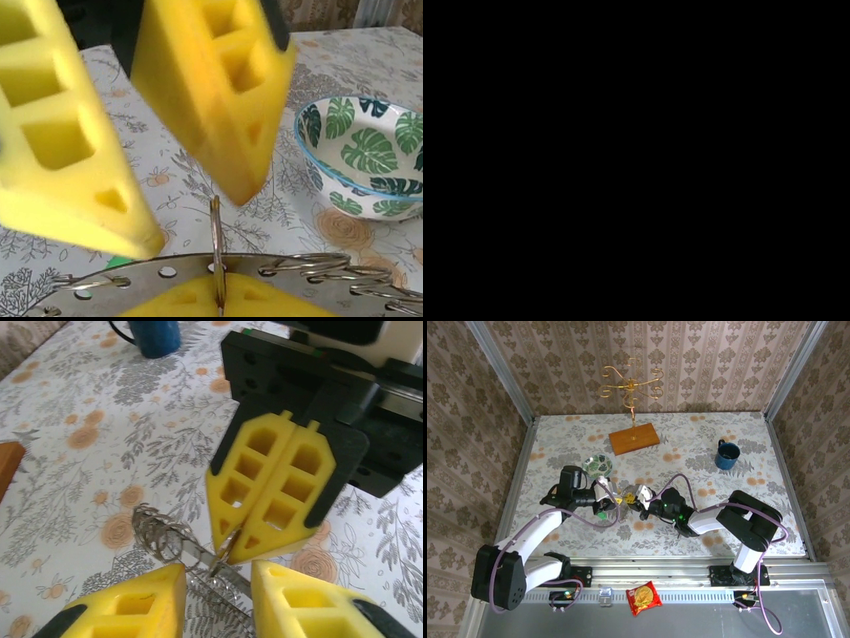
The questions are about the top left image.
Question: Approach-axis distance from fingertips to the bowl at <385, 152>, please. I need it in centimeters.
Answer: 23.0 cm along the approach axis.

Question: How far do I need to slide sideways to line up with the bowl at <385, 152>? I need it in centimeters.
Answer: 14.2 cm right, approximately.

